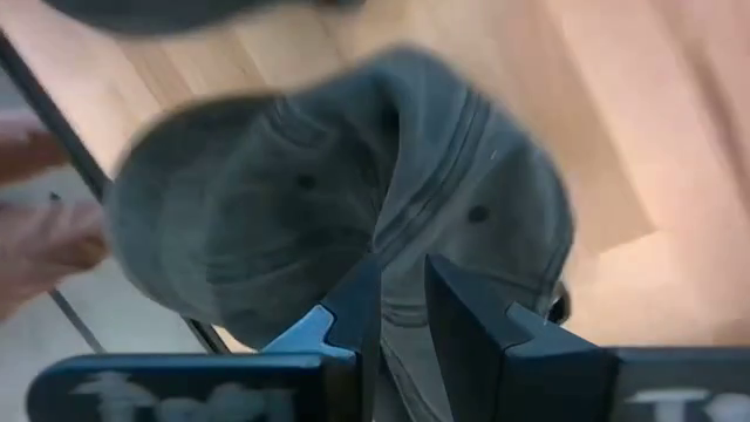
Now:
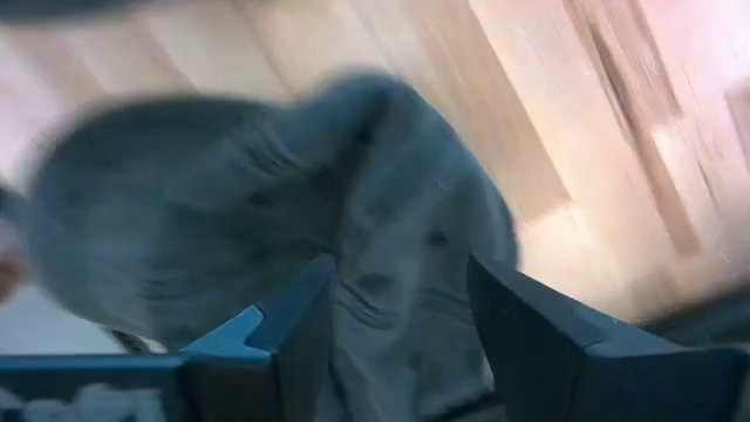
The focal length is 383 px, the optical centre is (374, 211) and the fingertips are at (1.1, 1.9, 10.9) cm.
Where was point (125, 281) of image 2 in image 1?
[195, 270]
